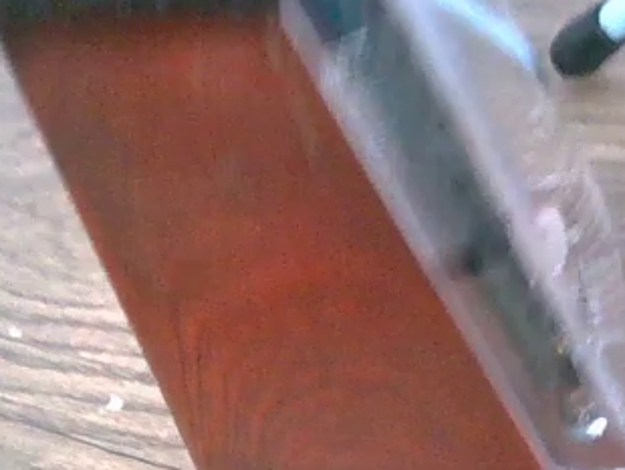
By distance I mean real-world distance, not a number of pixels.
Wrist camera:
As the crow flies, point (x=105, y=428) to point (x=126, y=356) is 2.9 cm.
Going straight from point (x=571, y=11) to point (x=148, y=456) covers 23.5 cm.
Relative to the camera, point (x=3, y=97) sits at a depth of 44.0 cm.
